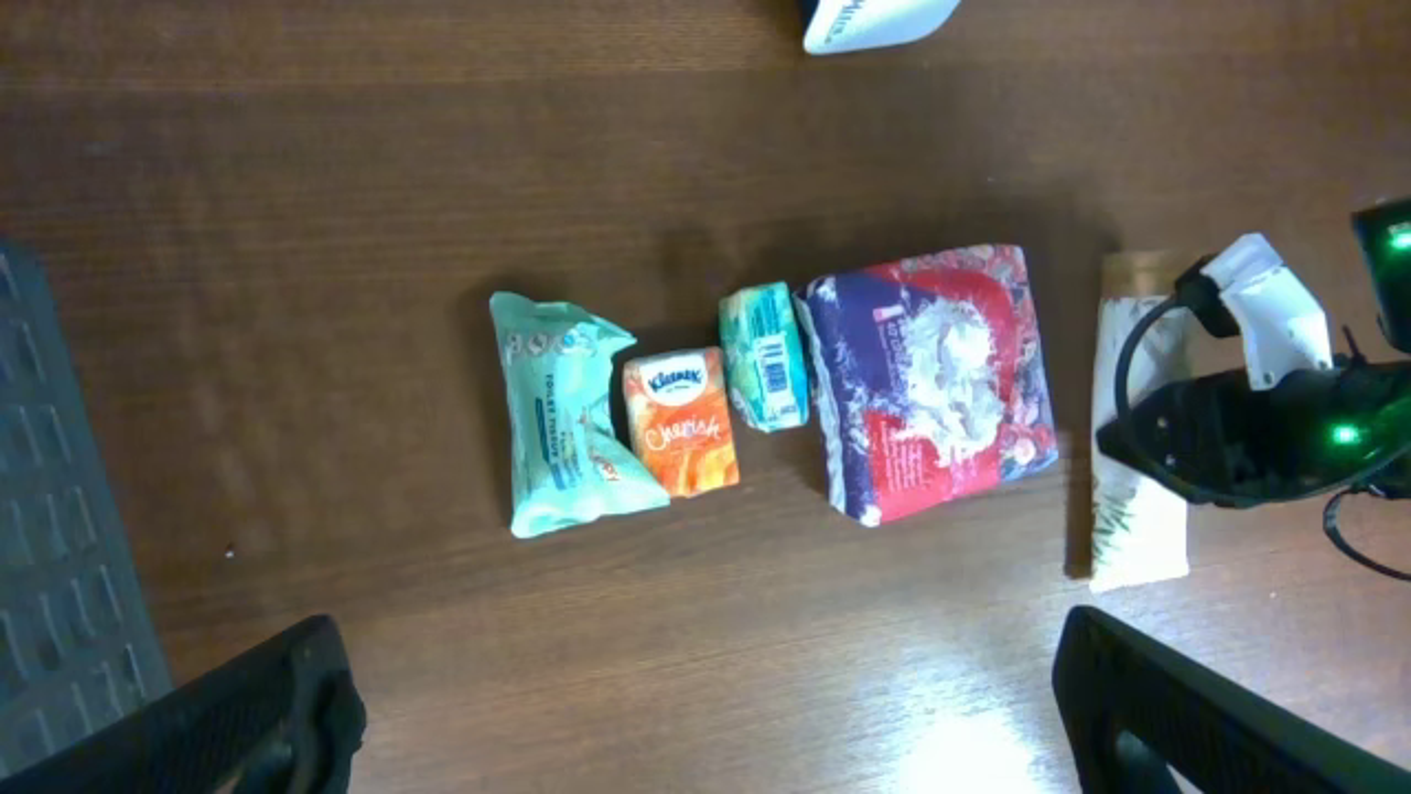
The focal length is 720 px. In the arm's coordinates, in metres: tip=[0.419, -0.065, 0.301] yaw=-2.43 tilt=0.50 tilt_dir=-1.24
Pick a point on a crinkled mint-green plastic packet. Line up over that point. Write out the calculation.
Crinkled mint-green plastic packet: pixel (580, 481)
Spot straight below the gripper: (598, 468)
Gap right in the picture ~ -0.009 m
Gap up in the picture ~ -0.007 m
Picture right, in the arm's axes = (cos(yaw), sin(yaw)) = (cos(-2.43), sin(-2.43)) = (-0.757, -0.653)
Picture up, in the arm's axes = (-sin(yaw), cos(yaw)) = (0.653, -0.757)
Move = gap right * picture right + gap up * picture up = -0.009 * (-0.757, -0.653) + (-0.007) * (0.653, -0.757) = (0.002, 0.011) m
New position = tip + move = (0.419, -0.065) + (0.002, 0.011) = (0.421, -0.054) m
Length of the move = sqrt(0.002**2 + 0.011**2) = 0.011 m
Lined up before the move (within 0.02 m)? 0.011 < 0.02, so yes
